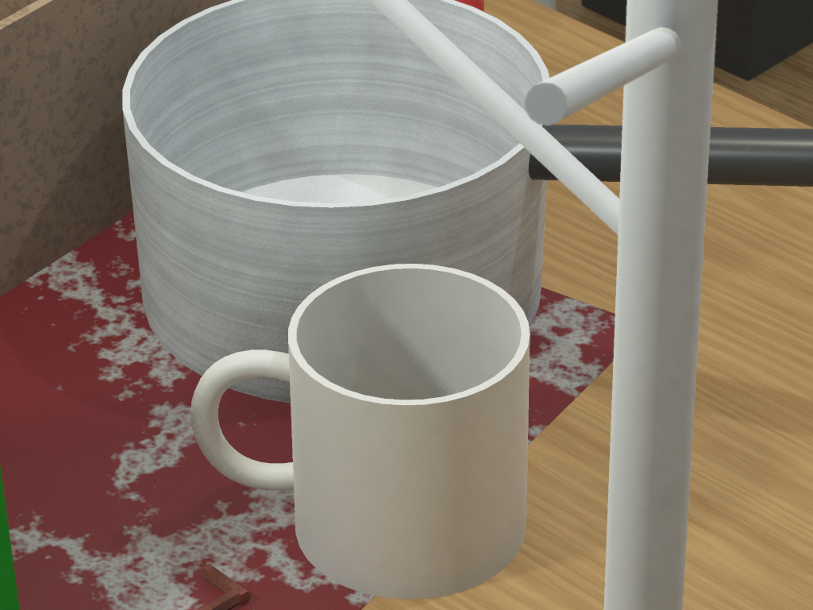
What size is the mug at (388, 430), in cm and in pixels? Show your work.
True size ~ 12.2 cm
Edges: (192, 427), (527, 433)
Apparent size = sqrt((527 - 192)**2 + (433 - 427)**2) = 335 px
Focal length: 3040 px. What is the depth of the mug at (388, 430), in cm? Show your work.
Depth = focal length * true size / apparent size = 3040 * 12.2 / 335 = 110.7 cm
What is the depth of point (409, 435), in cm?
105.2
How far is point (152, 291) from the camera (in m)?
1.215
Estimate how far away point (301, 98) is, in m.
1.296
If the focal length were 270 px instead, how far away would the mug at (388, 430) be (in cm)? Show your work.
Depth = focal length * true size / apparent size = 270 * 12.2 / 335 = 9.8 cm
